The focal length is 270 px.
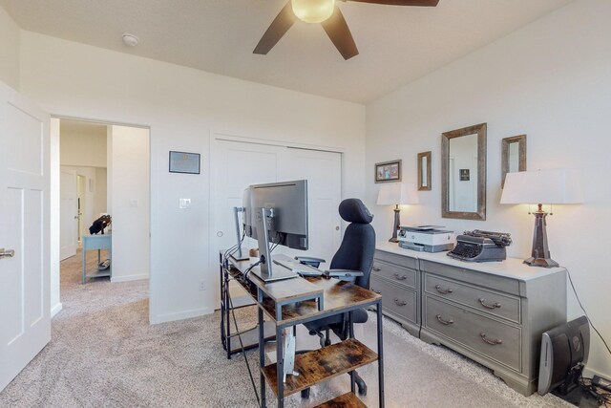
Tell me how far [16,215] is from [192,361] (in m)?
1.67

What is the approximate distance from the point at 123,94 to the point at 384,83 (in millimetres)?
2902

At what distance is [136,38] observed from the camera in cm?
244

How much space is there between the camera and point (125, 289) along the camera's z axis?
3912 millimetres

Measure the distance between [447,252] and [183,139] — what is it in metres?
2.92

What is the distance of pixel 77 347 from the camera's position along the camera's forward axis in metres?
2.31

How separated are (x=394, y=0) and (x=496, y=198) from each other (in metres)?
1.91

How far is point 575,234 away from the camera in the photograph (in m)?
2.02

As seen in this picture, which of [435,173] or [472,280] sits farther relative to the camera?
[435,173]

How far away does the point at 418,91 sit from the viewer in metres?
3.25

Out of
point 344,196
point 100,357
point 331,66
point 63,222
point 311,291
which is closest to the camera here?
point 311,291

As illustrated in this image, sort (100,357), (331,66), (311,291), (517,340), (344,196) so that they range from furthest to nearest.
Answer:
(344,196), (331,66), (100,357), (517,340), (311,291)

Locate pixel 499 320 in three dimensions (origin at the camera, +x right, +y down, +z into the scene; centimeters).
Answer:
(137, 82, 191)

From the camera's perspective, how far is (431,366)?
6.81ft

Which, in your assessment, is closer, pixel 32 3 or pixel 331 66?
pixel 32 3

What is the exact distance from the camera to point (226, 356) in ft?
7.13

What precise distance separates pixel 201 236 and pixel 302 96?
2208 millimetres

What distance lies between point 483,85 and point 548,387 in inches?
96.8

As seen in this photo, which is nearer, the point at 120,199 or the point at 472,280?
the point at 472,280

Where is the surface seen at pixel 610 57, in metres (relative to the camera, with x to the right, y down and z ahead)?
(2.10, -1.01, 1.86)

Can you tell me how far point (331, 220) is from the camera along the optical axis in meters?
3.98

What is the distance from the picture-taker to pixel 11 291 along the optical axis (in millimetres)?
1899

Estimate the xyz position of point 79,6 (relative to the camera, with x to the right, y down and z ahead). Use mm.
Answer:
(-1716, -1502, 2055)
